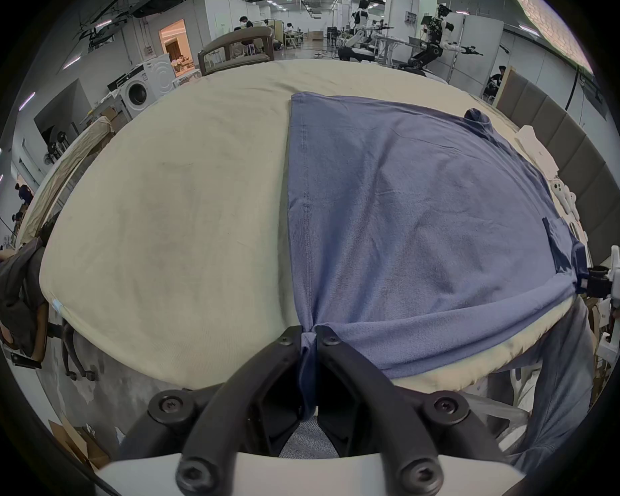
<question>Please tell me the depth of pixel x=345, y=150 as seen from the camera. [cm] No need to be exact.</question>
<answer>about 21cm</answer>
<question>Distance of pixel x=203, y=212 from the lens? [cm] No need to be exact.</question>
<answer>about 17cm</answer>
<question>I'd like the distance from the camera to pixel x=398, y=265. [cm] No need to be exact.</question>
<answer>about 16cm</answer>
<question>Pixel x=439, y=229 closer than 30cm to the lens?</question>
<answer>yes</answer>
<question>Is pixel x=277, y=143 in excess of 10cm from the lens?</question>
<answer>yes</answer>
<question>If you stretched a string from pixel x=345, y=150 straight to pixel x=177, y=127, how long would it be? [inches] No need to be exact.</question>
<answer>about 13in</answer>
